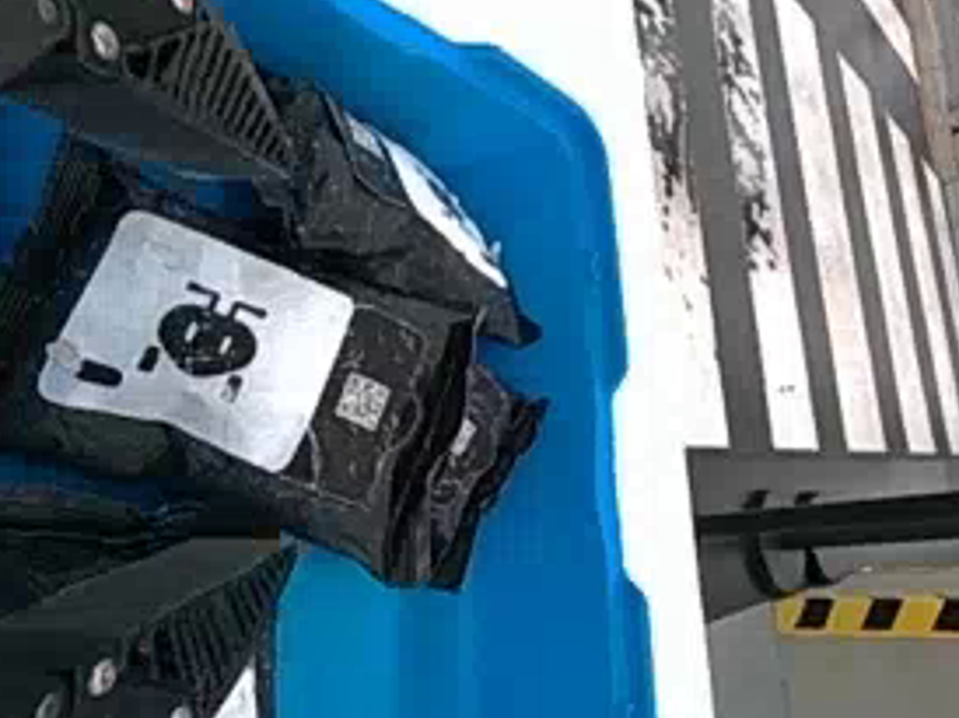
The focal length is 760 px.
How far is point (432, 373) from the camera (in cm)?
23.4
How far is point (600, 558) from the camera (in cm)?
28.2
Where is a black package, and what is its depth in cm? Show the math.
Pixel: (176, 366)
Endpoints: (178, 495), (261, 228)
Apparent span = sqrt((261 - 178)^2 + (495 - 228)^2) = 280 px
Actual span: about 7.8 cm
Depth = focal length * actual span / apparent span = 760 * 7.8 / 280 = 21.2 cm
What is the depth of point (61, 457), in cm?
18.9
